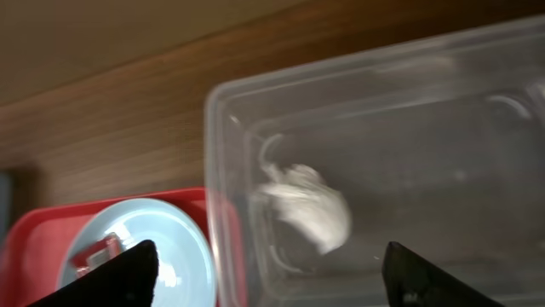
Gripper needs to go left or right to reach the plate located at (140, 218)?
Left, no doubt.
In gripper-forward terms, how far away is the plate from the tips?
About 0.177 metres, forward only.
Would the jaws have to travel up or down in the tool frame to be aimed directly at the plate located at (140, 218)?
It's down in the gripper's frame.
